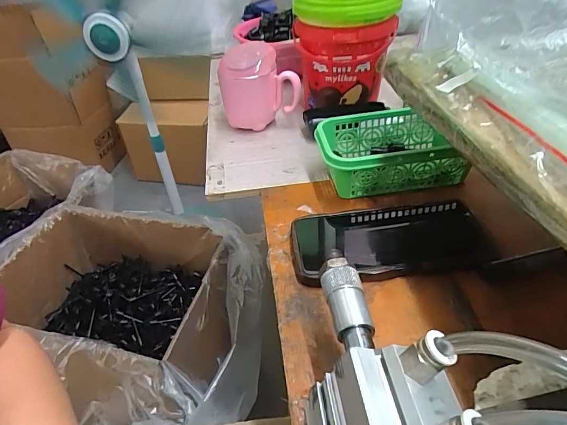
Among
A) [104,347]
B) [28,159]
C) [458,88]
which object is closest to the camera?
[458,88]

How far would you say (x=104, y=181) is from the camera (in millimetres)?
1008

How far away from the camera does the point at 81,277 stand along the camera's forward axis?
3.026ft

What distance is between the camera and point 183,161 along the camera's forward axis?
1.530 metres

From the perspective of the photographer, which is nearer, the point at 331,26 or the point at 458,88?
the point at 458,88

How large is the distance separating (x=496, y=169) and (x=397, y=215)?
0.672 feet

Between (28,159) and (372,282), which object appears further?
(28,159)

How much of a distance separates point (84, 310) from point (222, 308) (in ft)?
1.226

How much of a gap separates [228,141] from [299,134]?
0.321 feet

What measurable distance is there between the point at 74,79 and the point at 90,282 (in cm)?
104.5

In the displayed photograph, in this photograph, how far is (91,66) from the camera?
146.3 centimetres

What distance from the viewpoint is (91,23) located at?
826 millimetres

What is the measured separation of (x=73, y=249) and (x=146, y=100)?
1.517ft

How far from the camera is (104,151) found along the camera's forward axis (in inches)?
68.59

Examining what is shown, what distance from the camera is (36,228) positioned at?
802 millimetres

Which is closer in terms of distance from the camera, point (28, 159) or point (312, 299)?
point (312, 299)

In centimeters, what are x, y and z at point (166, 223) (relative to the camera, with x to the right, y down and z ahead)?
(-25.5, 2.4, 79.7)

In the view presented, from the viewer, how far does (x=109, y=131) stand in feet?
5.501

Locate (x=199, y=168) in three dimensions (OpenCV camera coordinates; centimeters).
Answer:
(-35.2, -18.2, 154.3)

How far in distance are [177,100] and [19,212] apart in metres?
0.761

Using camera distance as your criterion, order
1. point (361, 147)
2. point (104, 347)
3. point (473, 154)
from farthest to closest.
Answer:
point (104, 347) > point (361, 147) > point (473, 154)

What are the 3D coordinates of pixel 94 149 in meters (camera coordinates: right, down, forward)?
(-0.898, -0.297, 1.727)

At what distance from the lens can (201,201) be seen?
5.449 feet
